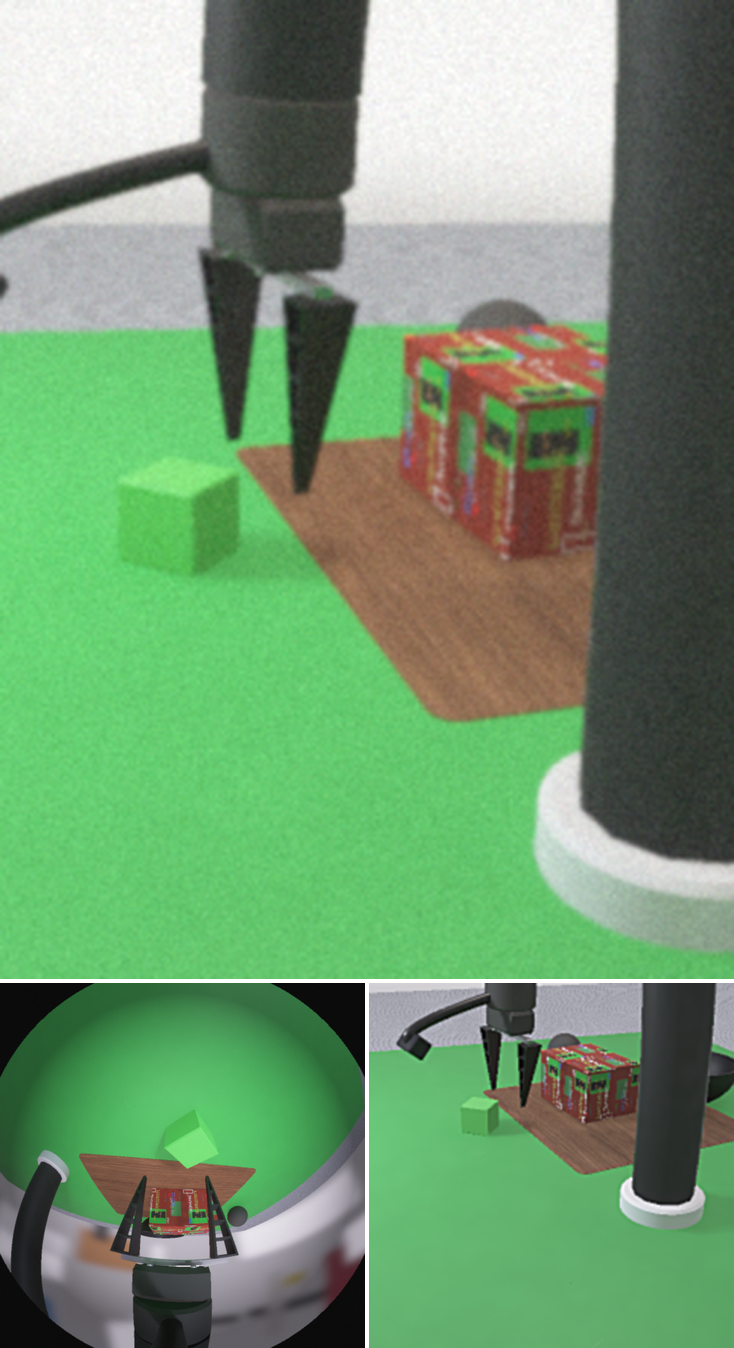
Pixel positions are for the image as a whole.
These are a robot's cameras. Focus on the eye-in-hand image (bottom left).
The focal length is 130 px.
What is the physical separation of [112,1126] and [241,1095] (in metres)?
0.16

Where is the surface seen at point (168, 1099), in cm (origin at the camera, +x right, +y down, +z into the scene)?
(-1.5, -6.8, 11.9)

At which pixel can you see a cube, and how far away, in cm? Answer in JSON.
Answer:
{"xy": [190, 1140], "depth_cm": 11.2}

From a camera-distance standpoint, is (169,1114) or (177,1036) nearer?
(177,1036)

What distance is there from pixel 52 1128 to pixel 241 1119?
0.933ft

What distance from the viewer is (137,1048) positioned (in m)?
0.07

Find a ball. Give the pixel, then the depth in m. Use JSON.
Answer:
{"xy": [237, 1216], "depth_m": 0.315}

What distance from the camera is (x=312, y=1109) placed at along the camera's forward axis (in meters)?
0.11

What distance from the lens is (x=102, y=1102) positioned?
0.361 feet

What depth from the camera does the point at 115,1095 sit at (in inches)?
4.20

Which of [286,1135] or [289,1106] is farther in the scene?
[286,1135]

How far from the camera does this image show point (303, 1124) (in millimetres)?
132

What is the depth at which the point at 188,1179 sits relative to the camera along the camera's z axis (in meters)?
0.23

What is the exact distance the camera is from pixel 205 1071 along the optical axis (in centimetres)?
9.5

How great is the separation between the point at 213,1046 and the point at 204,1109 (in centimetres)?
7.0

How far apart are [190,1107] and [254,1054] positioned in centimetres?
9.3

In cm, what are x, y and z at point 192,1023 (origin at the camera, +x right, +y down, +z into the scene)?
(0.9, -12.1, 5.8)

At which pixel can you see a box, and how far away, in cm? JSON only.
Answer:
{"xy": [179, 1212], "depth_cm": 22.2}

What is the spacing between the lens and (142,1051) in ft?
0.25

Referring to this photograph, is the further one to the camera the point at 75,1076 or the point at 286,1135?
the point at 286,1135
